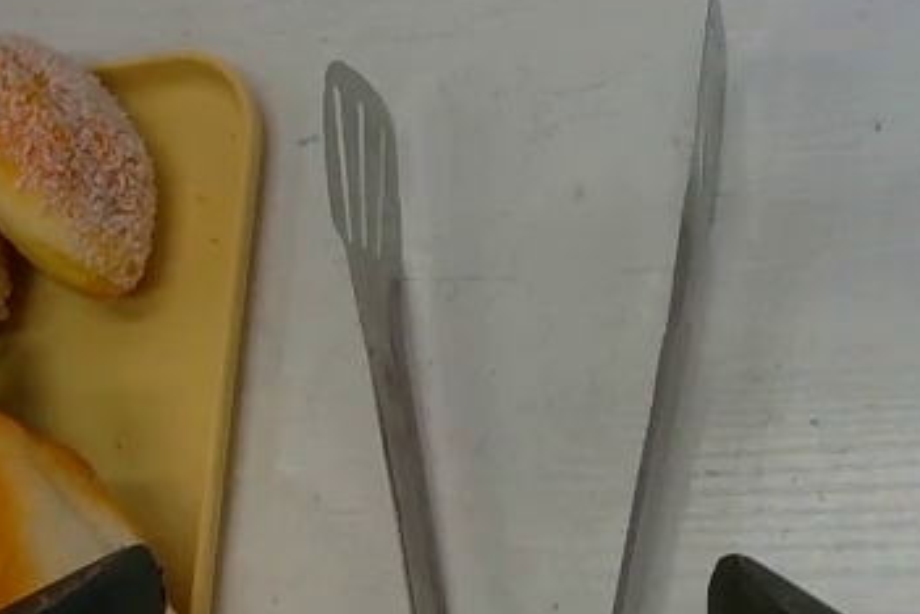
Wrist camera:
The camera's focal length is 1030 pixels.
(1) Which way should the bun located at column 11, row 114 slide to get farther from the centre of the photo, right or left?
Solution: left
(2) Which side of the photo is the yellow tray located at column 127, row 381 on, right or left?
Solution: left
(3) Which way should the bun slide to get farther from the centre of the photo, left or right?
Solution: left
